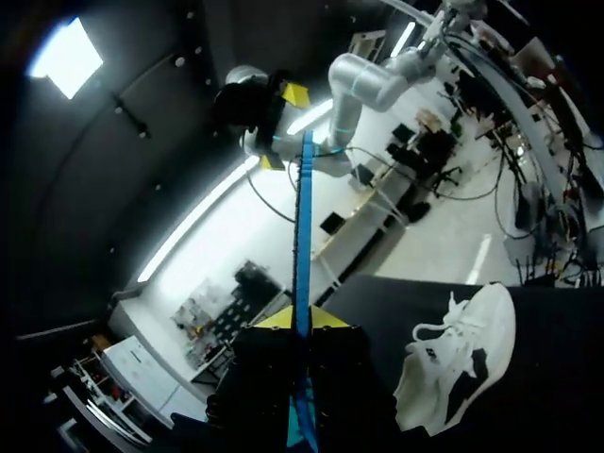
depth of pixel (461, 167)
Estimated at 228.1 cm.
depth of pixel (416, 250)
Estimated at 201.7 cm.
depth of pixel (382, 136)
Estimated at 369.1 cm.
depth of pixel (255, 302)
Estimated at 267.1 cm.
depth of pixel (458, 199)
Estimated at 186.6 cm.
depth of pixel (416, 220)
Estimated at 256.8 cm.
